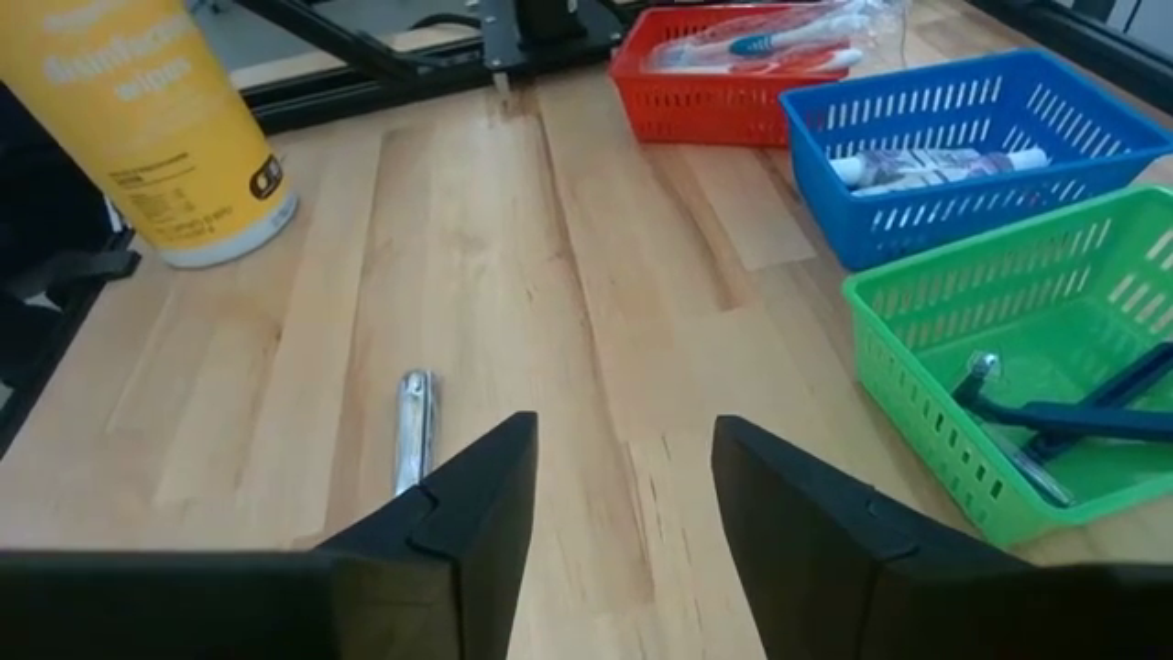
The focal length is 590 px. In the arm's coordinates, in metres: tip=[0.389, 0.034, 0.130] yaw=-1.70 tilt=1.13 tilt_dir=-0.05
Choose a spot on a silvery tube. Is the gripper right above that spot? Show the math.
Silvery tube: at (413, 422)
Spot straight below the gripper: (674, 656)
Gap right in the picture ~ -0.116 m
Gap up in the picture ~ 0.107 m
Picture right, in the arm's axes = (cos(yaw), sin(yaw)) = (cos(-1.70), sin(-1.70)) = (-0.129, -0.992)
Picture up, in the arm's axes = (-sin(yaw), cos(yaw)) = (0.992, -0.129)
Move = gap right * picture right + gap up * picture up = -0.116 * (-0.129, -0.992) + 0.107 * (0.992, -0.129) = (0.121, 0.101) m
New position = tip + move = (0.389, 0.034) + (0.121, 0.101) = (0.510, 0.135) m
Length of the move = sqrt(0.121**2 + 0.101**2) = 0.158 m
Lined up (within 0.02 m)? 0.158 >= 0.02, so no
